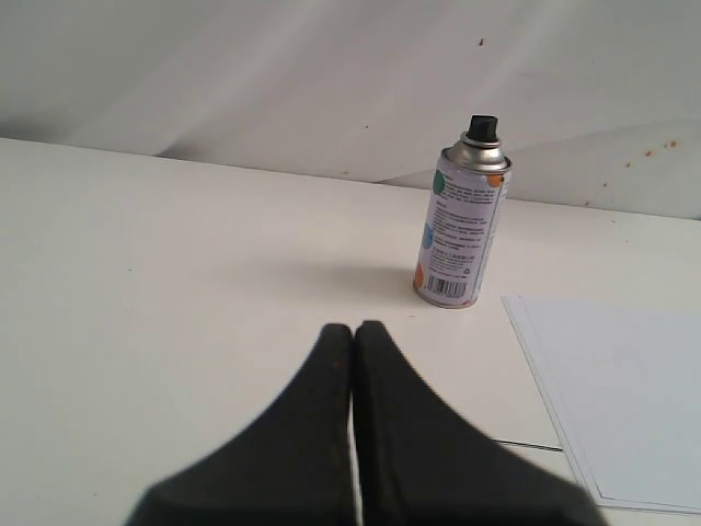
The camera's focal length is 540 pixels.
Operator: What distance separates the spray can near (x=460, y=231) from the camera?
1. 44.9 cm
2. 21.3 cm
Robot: 1. 44.9 cm
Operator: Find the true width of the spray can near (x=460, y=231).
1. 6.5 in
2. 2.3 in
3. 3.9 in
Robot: 2. 2.3 in
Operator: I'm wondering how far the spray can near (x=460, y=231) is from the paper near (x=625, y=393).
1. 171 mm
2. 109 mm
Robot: 1. 171 mm
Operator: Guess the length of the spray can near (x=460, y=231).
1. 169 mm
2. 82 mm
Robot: 1. 169 mm
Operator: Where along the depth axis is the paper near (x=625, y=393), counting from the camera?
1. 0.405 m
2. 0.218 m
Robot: 1. 0.405 m
